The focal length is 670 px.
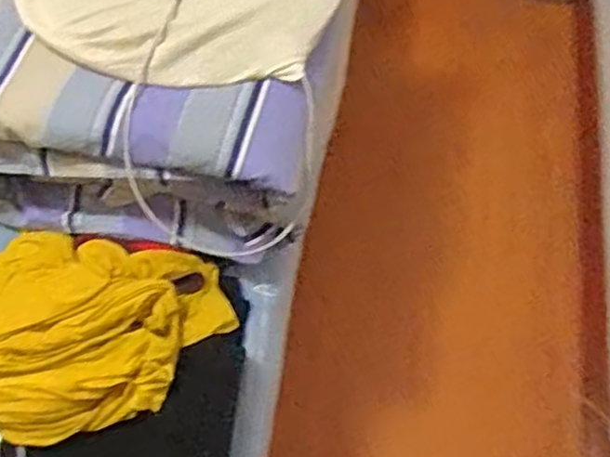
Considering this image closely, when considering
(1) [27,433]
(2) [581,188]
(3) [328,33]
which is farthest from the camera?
(2) [581,188]

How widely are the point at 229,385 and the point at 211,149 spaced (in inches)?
10.78

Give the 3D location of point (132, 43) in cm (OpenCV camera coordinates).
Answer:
(-20.0, -21.6, 75.5)

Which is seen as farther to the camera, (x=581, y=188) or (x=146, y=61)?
(x=581, y=188)

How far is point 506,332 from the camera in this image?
1502 millimetres

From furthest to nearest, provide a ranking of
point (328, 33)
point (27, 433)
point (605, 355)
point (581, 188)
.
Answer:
point (581, 188) → point (605, 355) → point (328, 33) → point (27, 433)

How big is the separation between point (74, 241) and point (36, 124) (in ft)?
0.521

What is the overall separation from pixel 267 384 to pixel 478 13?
125.5cm

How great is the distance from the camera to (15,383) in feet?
2.348

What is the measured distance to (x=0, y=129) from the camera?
2.401ft

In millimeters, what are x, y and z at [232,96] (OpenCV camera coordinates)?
(-83, -151, 749)

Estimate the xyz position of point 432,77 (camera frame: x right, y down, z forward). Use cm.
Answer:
(32.8, -39.4, 174.1)

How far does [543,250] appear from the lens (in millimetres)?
1572

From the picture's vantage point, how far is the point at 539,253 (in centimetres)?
157.2

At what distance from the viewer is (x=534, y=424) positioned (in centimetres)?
138.4

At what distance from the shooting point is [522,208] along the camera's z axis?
1617mm

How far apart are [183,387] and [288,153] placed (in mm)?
296

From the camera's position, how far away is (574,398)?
1.388 metres

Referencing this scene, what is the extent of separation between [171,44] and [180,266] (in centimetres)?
26.8

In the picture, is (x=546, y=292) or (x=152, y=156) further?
(x=546, y=292)

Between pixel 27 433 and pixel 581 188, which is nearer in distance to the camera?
pixel 27 433

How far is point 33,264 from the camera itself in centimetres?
78.3

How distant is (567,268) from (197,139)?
108.3 cm
